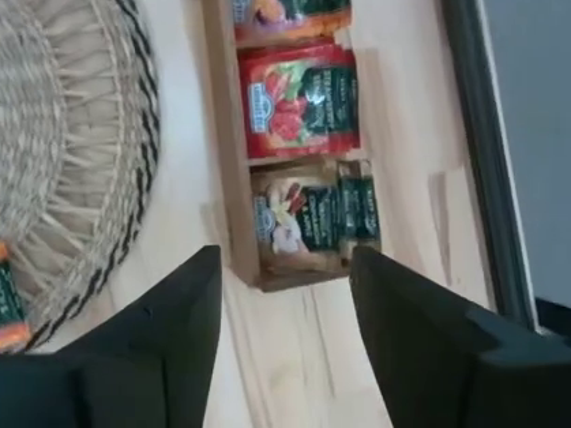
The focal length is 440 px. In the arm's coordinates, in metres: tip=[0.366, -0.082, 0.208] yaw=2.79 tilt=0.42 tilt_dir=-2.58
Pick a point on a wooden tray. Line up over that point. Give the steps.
Wooden tray: at (233, 128)
Going straight down, the gripper lands at: (180, 201)
Error right in the image ≈ 0.030 m
Error up in the image ≈ 0.049 m
Image right, in the arm's axes = (cos(yaw), sin(yaw)) = (cos(2.79), sin(2.79)) = (-0.939, 0.344)
Image up, in the arm's axes = (-sin(yaw), cos(yaw)) = (-0.344, -0.939)
Move = error right × image right + error up × image up = 0.030 × (-0.939, 0.344) + 0.049 × (-0.344, -0.939) = (-0.045, -0.036) m
Target = tip + move = (0.366, -0.082) + (-0.045, -0.036) = (0.321, -0.118) m
Length of the move = √((-0.045)² + (-0.036)²) = 0.058 m
Lined up to begin with (within 0.02 m)? 0.058 ≥ 0.02, so no
